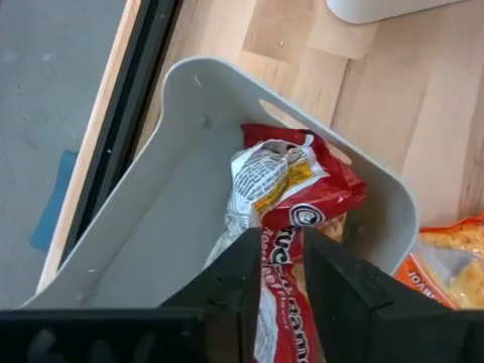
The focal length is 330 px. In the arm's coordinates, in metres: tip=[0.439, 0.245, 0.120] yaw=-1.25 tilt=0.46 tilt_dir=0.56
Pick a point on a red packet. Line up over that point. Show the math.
Red packet: pixel (295, 202)
Spot straight below the gripper: (285, 235)
Gap right in the image ≈ 0.005 m
Gap up in the image ≈ 0.014 m
Image right, in the arm's axes = (cos(yaw), sin(yaw)) = (cos(-1.25), sin(-1.25)) = (0.315, -0.949)
Image up, in the arm's axes = (-sin(yaw), cos(yaw)) = (0.949, 0.315)
Move = gap right × image right + gap up × image up = 0.005 × (0.315, -0.949) + 0.014 × (0.949, 0.315) = (0.015, 0.000) m
Target = tip + move = (0.439, 0.245) + (0.015, 0.000) = (0.454, 0.245) m
Distance to move = √(0.015² + 0.000²) = 0.015 m
Lined up already (within 0.02 m)? 0.015 < 0.02, so yes
